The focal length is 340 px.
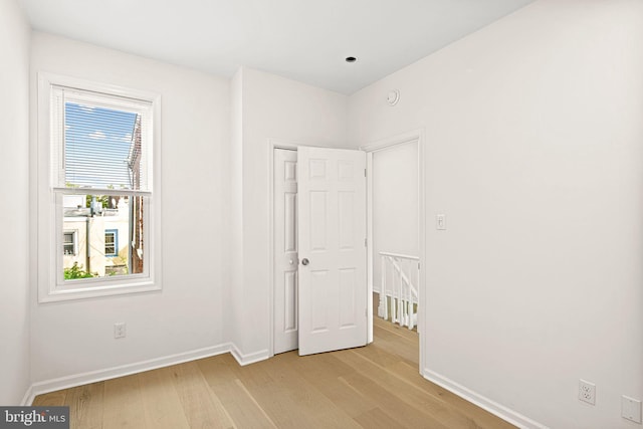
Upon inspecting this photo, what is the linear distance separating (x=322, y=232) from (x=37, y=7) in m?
2.65

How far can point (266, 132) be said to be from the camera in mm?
3186

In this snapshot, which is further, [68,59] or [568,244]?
[68,59]

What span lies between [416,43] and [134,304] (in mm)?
3132

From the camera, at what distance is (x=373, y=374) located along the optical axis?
9.34 feet

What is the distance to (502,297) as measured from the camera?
7.42 ft

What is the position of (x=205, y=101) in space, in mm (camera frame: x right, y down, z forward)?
(-1098, -1065, 3197)

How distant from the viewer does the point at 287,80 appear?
3318 mm

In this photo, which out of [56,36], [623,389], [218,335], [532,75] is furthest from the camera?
[218,335]

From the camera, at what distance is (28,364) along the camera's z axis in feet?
7.88

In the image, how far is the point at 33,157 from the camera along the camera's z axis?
2438mm

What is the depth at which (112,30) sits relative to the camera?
2479mm

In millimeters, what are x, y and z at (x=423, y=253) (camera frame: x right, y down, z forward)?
(851, 327, 2818)

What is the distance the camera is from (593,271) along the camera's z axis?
1.83 m

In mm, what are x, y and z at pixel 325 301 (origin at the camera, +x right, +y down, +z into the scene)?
(35, 861, 3326)

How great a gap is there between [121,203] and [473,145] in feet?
9.50

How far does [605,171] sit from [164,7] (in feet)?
9.20

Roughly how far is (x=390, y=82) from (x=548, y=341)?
241 cm

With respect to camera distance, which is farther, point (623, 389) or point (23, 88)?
point (23, 88)

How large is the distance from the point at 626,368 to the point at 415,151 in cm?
402

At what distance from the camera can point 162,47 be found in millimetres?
2727

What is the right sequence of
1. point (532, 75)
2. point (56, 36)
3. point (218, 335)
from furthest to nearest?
point (218, 335) → point (56, 36) → point (532, 75)

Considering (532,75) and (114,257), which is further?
(114,257)
